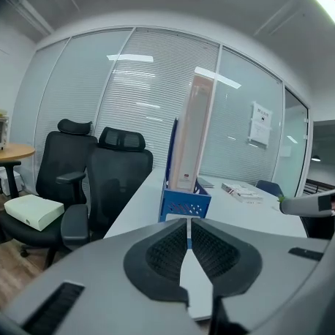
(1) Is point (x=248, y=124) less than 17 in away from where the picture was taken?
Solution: nope
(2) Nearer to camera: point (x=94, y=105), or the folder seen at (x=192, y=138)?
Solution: Depth-wise, of point (x=94, y=105) and the folder seen at (x=192, y=138), the nearer is the folder seen at (x=192, y=138).
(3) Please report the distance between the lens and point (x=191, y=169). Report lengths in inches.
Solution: The range from the camera to point (x=191, y=169) is 6.9 in.
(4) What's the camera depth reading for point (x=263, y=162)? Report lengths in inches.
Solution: The camera sees point (x=263, y=162) at a depth of 40.4 in.
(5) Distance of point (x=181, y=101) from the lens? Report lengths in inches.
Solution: Point (x=181, y=101) appears at a camera distance of 37.0 in.
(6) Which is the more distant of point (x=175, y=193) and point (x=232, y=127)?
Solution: Of the pair point (x=175, y=193) and point (x=232, y=127), the one farther out is point (x=232, y=127).
